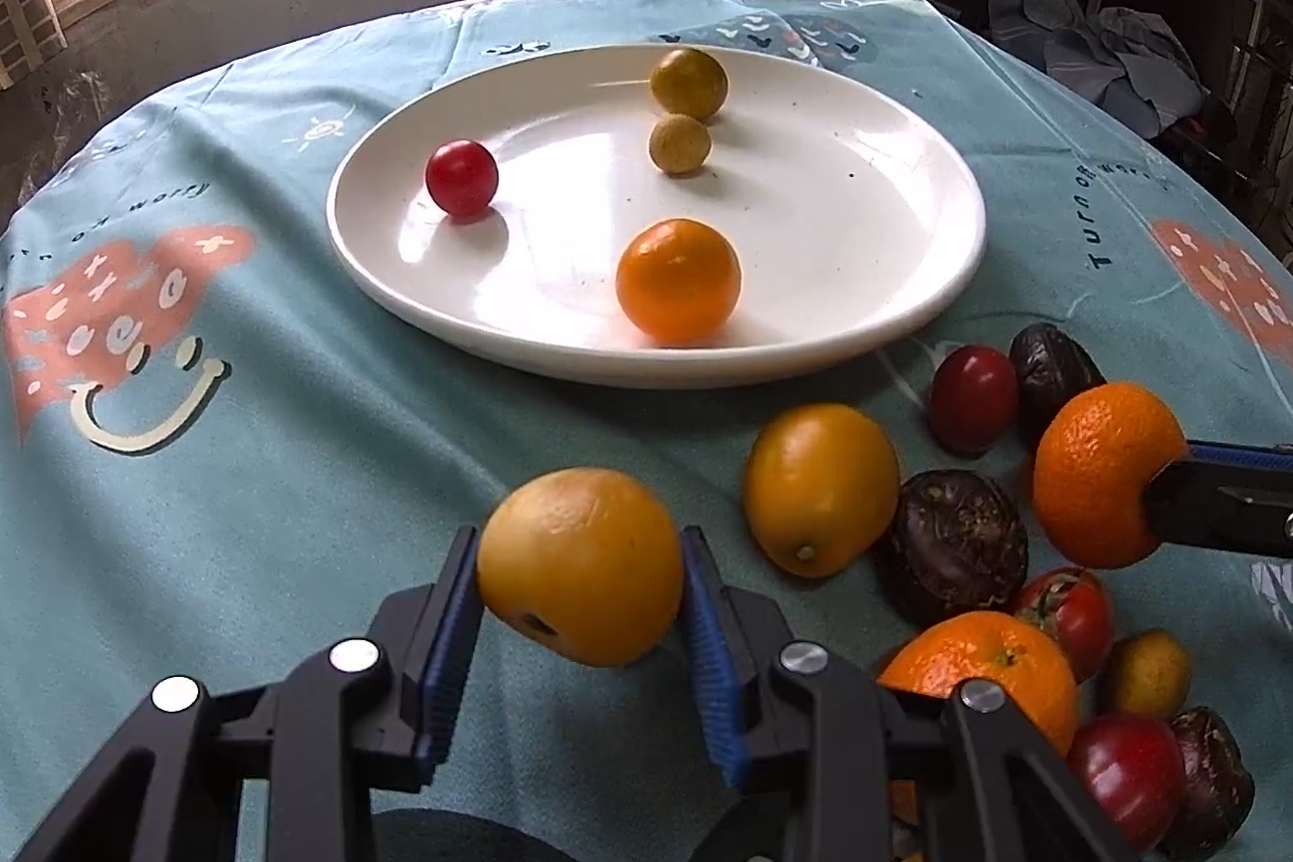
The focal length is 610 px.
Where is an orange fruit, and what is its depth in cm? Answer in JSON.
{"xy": [578, 555], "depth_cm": 9.8}
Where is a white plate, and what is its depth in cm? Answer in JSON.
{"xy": [850, 214], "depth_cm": 22.5}
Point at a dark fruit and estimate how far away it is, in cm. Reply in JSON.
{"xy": [955, 551], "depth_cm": 11.6}
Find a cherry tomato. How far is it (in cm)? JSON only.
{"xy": [463, 174], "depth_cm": 22.3}
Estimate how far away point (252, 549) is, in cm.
14.6
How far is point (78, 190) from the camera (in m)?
0.335
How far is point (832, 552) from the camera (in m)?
0.119
